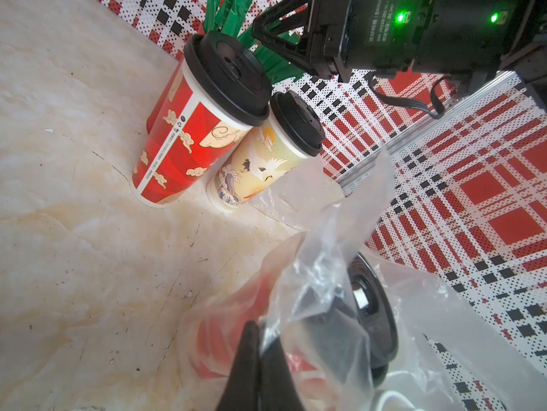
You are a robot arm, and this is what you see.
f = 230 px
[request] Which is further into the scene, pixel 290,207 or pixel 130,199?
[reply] Pixel 290,207
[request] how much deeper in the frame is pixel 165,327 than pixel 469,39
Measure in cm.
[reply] Approx. 4.8 cm
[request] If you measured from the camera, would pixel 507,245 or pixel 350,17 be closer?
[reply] Pixel 350,17
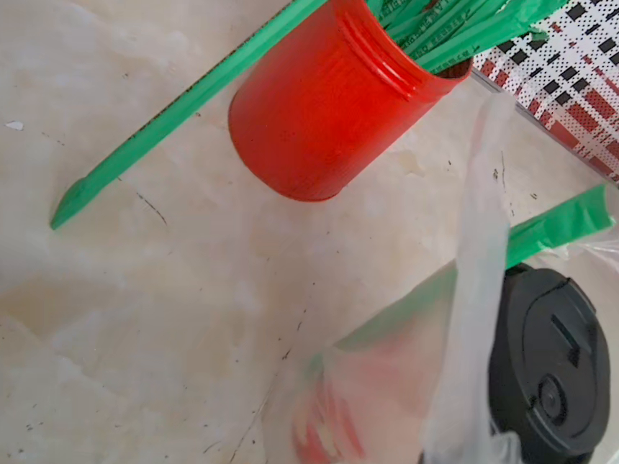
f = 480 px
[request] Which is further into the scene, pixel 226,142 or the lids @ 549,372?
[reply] Pixel 226,142
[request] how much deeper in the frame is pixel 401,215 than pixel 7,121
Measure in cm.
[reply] Approx. 12.5 cm
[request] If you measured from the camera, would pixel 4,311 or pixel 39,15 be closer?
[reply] Pixel 4,311
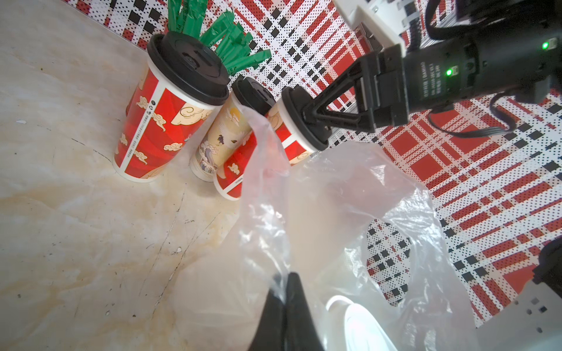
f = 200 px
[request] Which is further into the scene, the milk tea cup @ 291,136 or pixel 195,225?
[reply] Pixel 195,225
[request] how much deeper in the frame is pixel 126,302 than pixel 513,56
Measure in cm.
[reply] Approx. 4.6 cm
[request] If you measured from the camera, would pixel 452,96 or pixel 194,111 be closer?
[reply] Pixel 452,96
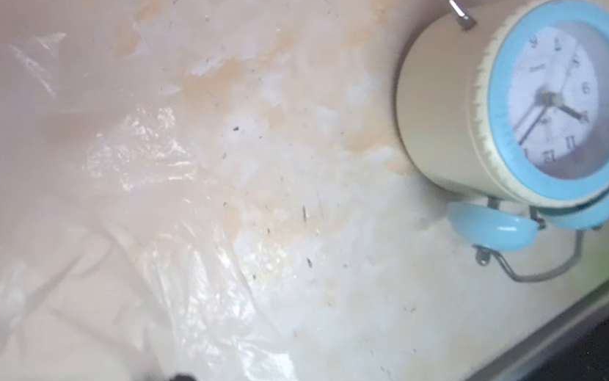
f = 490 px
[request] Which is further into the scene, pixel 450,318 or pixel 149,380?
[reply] Pixel 450,318
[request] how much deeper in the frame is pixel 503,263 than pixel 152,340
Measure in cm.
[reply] Approx. 8.3 cm
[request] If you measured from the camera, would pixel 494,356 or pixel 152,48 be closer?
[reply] Pixel 152,48
